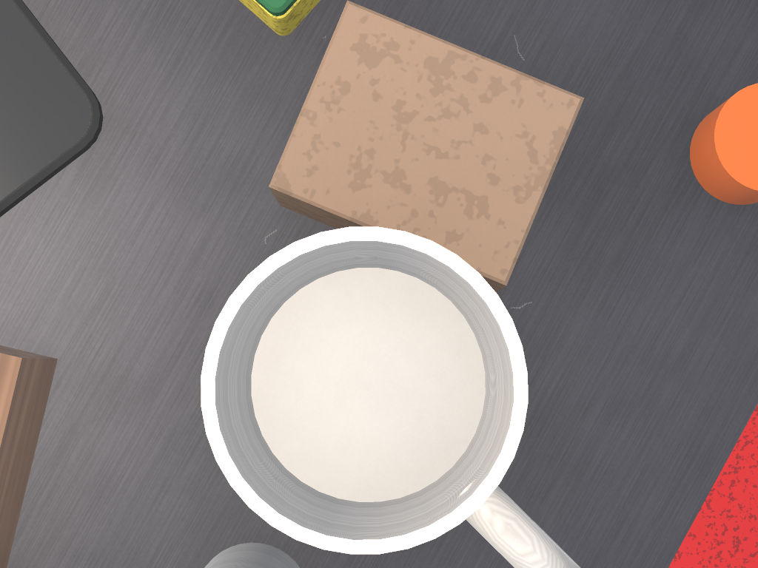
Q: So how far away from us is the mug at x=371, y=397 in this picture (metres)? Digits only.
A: 0.429
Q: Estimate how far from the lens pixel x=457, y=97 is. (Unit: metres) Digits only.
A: 0.389
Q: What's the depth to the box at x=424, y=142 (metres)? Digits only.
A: 0.389
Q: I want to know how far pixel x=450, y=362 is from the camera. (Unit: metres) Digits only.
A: 0.430
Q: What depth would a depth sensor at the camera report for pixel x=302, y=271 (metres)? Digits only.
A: 0.382
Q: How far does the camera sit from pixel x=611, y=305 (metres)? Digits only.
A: 0.434
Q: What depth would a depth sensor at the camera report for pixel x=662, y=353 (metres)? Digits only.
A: 0.434
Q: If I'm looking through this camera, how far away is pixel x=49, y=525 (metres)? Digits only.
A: 0.432
